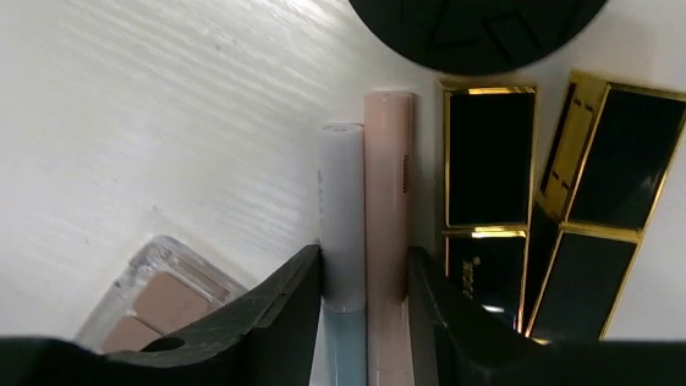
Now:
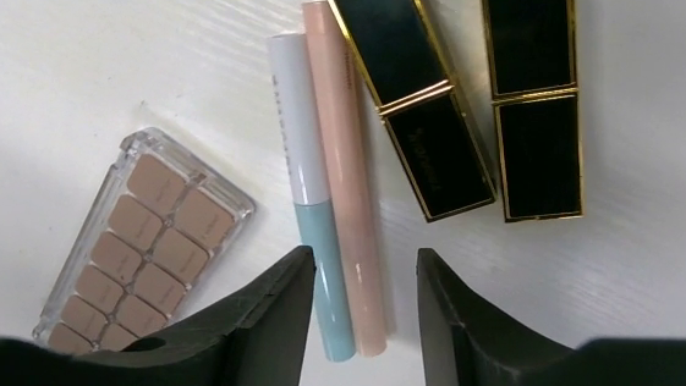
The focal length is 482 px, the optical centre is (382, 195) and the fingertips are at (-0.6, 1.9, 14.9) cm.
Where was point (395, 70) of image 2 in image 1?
[477, 195]
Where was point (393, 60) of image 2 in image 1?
[479, 185]
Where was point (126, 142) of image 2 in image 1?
[137, 257]
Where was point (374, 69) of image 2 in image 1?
[455, 192]
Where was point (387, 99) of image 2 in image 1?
[456, 220]
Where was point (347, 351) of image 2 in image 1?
out of view
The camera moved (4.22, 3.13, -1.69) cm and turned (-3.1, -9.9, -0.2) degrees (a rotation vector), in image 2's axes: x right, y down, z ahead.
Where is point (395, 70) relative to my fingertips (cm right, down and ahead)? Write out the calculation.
In image 1: (477, 195)
Lens distortion: small
Without the rotation = (477, 195) rotated by (3.1, 9.9, 0.2) degrees = (568, 169)
Parallax in x = 568 − 395 = 173 px
Pixels from centre = 568 − 382 = 186 px
Depth = (focal length × move right − pixels from centre × move ahead) / parallax = (482 × 4.22 − 186 × (-1.69)) / 173 = (2034.04 − (-314.34)) / 173 = 2348.38 / 173 = 13.6 cm
Right of the camera = (x − centre x) × depth / focal length = (395 − 382) × 13.6 / 482 = 0.4 cm
Down from the camera = (y − centre y) × depth / focal length = (70 − 195) × 13.6 / 482 = -3.5 cm
Offset = (right, down, depth) − fingertips = (0.4, -3.5, 13.6) − (-0.6, 1.9, 14.9) = (1.0, -5.4, -1.3) cm
If I closed now, would that point be between the fingertips? no
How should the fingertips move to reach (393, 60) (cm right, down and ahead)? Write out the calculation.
In image 1: (479, 185)
Lens distortion: small
Without the rotation = (479, 185) rotated by (3.1, 9.9, 0.2) degrees = (570, 158)
Parallax in x = 570 − 393 = 177 px
Pixels from centre = 570 − 382 = 188 px
Depth = (focal length × move right − pixels from centre × move ahead) / parallax = (482 × 4.22 − 188 × (-1.69)) / 177 = (2034.04 − (-317.72)) / 177 = 2351.76 / 177 = 13.3 cm
Right of the camera = (x − centre x) × depth / focal length = (393 − 382) × 13.3 / 482 = 0.3 cm
Down from the camera = (y − centre y) × depth / focal length = (60 − 195) × 13.3 / 482 = -3.7 cm
Offset = (right, down, depth) − fingertips = (0.3, -3.7, 13.3) − (-0.6, 1.9, 14.9) = (0.9, -5.6, -1.6) cm
If I closed now, would that point be between the fingertips? no
